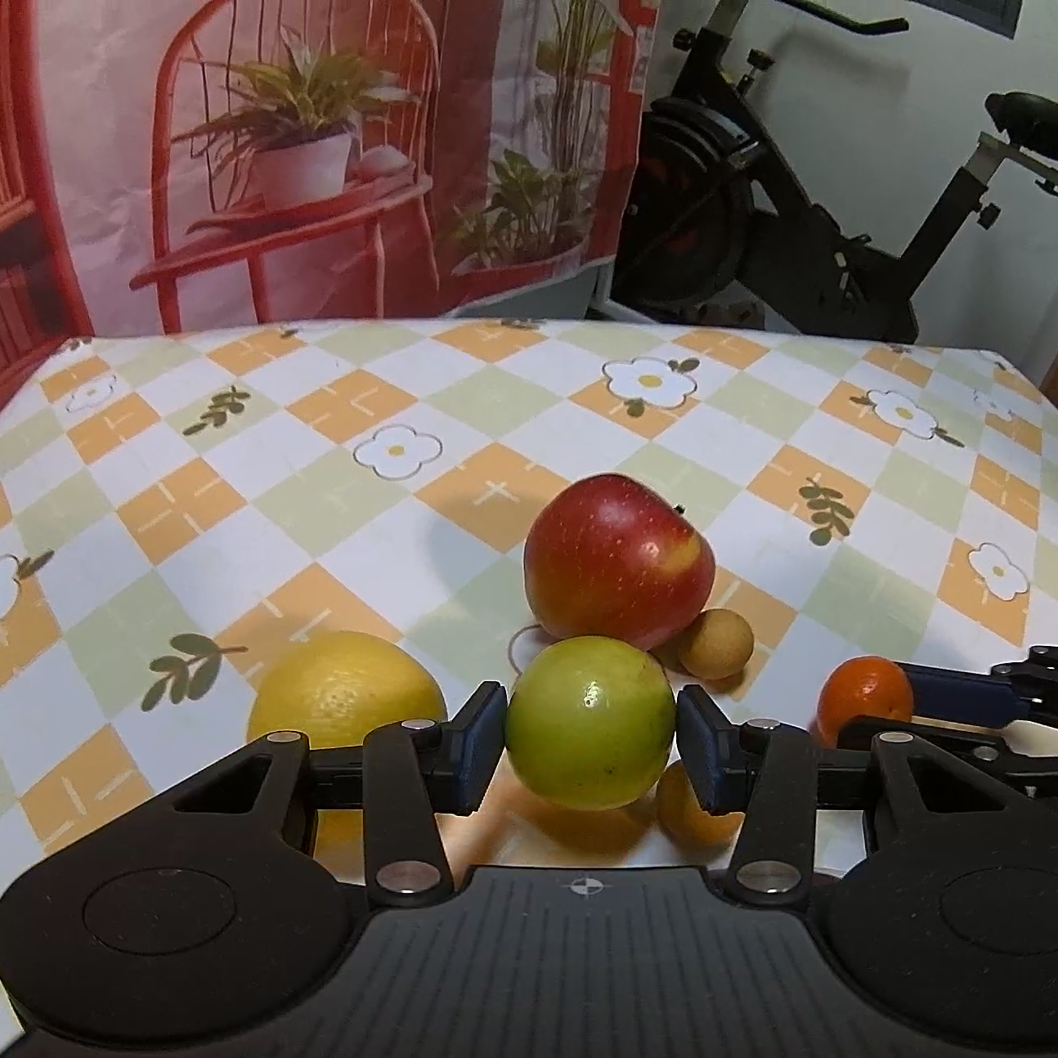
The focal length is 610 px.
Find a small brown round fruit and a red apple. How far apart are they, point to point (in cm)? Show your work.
Small brown round fruit: pixel (714, 643), depth ≈ 20.5 cm
Red apple: pixel (617, 560), depth ≈ 17.8 cm
Difference across the image ≈ 4.5 cm
Depth difference = 20.5 - 17.8 = 2.7 cm
Distance = sqrt(difference across the image^2 + depth difference^2) = sqrt(4.5^2 + 2.7^2) = 5.2 cm
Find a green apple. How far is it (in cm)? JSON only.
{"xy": [591, 723], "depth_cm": 13.2}
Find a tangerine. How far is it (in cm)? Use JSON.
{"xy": [861, 694], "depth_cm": 17.8}
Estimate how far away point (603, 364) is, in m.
0.359
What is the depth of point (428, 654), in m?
0.212
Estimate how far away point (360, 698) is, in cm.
14.4
